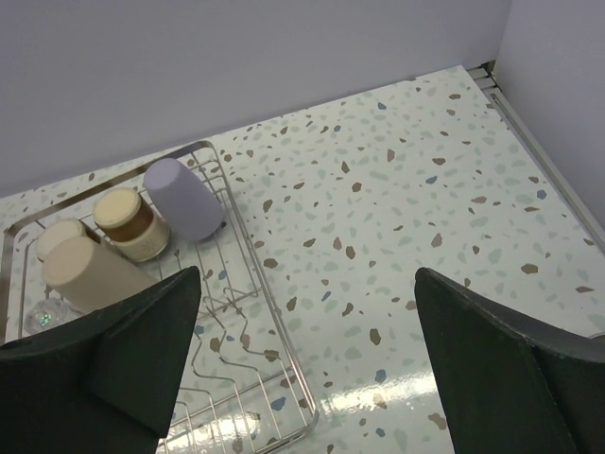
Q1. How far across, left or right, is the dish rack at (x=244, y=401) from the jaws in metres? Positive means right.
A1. -0.075

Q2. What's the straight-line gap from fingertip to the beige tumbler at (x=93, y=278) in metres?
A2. 0.333

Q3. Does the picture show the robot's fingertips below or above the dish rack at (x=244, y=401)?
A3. above

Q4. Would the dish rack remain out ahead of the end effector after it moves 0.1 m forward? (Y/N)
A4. N

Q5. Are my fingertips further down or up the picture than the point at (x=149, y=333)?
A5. up

